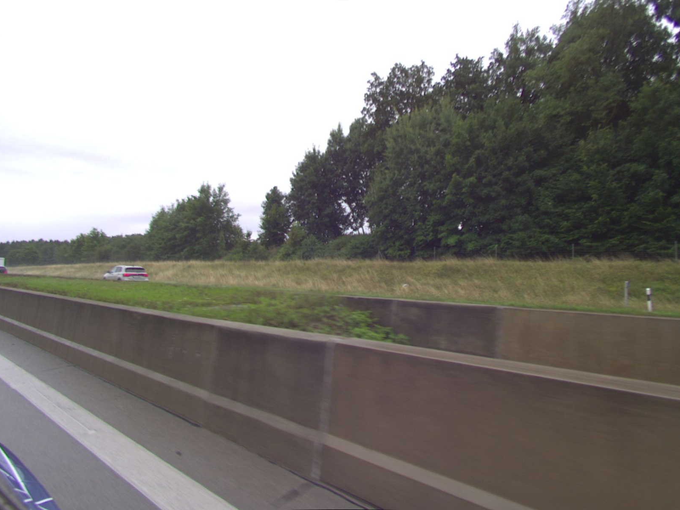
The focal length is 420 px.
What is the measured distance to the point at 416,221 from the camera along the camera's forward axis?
44305 mm

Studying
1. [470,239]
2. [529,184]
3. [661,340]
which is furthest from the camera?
[470,239]

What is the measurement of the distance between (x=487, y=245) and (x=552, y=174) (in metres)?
7.98

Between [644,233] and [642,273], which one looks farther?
[644,233]

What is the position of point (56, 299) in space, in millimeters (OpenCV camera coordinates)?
(-4817, 730, 7270)

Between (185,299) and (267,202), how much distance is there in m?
66.9

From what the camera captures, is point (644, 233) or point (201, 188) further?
point (201, 188)

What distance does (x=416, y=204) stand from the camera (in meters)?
43.8

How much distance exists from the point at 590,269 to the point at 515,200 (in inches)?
553

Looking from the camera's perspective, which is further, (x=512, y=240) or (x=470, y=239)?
(x=470, y=239)

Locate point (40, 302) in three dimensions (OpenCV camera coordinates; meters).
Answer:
(-5.42, 0.84, 7.75)

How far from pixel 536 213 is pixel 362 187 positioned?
28.7 meters

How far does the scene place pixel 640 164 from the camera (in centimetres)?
3193

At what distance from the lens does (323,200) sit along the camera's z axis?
207 ft

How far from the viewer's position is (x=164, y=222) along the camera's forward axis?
79335mm

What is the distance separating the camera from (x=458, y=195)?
1683 inches

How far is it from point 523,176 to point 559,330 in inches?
1485

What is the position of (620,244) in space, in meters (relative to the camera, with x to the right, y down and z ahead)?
(21.34, -0.80, 31.99)

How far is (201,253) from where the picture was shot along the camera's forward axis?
73.2 m

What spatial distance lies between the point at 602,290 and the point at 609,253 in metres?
12.6

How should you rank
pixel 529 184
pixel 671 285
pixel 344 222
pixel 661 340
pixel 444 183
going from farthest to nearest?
pixel 344 222, pixel 444 183, pixel 529 184, pixel 671 285, pixel 661 340

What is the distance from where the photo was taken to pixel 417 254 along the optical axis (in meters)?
45.3

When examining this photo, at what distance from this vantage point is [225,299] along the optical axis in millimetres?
7330
